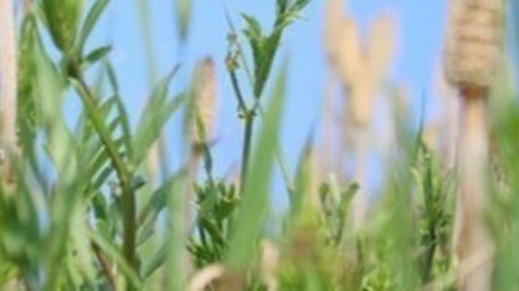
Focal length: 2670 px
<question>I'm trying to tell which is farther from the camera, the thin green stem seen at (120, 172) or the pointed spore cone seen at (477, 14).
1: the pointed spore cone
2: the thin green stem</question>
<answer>2</answer>
